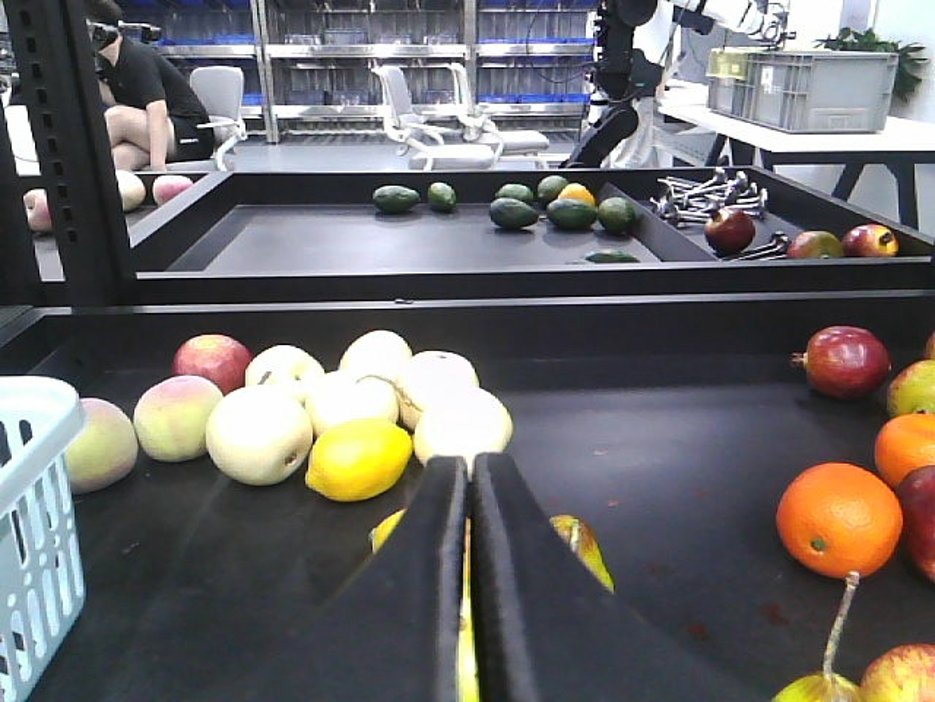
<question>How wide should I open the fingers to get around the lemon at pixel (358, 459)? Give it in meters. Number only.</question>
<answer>0.080</answer>
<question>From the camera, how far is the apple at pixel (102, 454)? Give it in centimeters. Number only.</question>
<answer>59.8</answer>
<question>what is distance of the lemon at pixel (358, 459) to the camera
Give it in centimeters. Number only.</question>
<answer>57.7</answer>
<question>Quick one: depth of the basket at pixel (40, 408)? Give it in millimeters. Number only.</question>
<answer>458</answer>
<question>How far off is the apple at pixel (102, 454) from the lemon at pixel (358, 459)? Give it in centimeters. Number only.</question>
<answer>21.3</answer>
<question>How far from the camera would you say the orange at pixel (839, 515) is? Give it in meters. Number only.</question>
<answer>0.485</answer>
